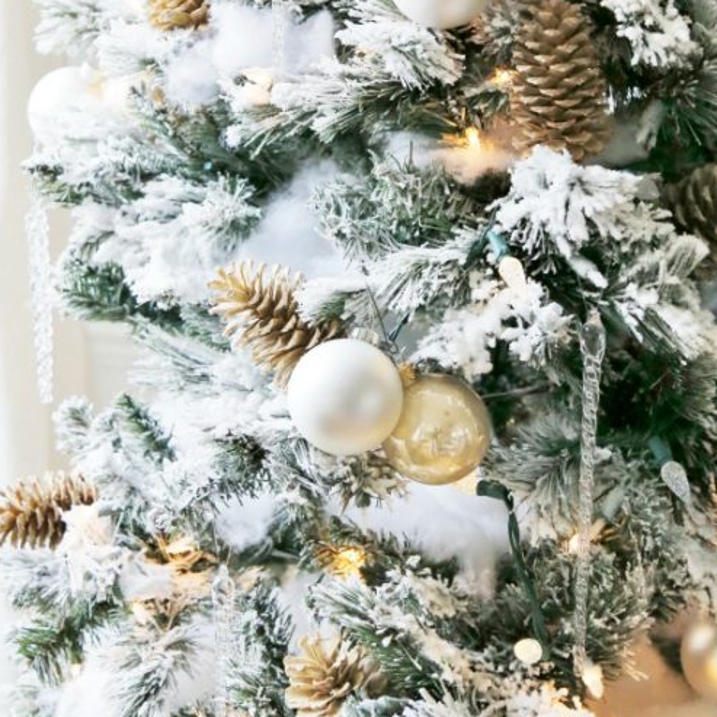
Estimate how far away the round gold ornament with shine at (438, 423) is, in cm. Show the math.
Endpoints: (438, 374), (438, 486)
Physical size ≈ 6.7 cm
Size in pixels = 486 - 374 = 112 px
Focal length ≈ 1160 px
Depth = focal length * physical size / size in pixels = 1160 * 6.7 / 112 = 69.4 cm
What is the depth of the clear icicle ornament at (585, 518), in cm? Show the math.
Endpoints: (592, 313), (580, 678)
Physical size ≈ 22.0 cm
Size in pixels = sqrt((592 - 580)^2 + (678 - 313)^2) = 365 px
Depth = focal length * physical size / size in pixels = 1160 * 22.0 / 365 = 69.9 cm
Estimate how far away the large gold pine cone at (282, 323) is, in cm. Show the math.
Endpoints: (223, 268), (306, 353)
Physical size ≈ 7.4 cm
Size in pixels = sqrt((306 - 223)^2 + (353 - 268)^2) = 119 px
Depth = focal length * physical size / size in pixels = 1160 * 7.4 / 119 = 72.1 cm
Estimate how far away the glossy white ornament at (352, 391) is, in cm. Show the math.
Endpoints: (344, 338), (344, 457)
Physical size ≈ 6.8 cm
Size in pixels = 457 - 338 = 119 px
Depth = focal length * physical size / size in pixels = 1160 * 6.8 / 119 = 66.3 cm
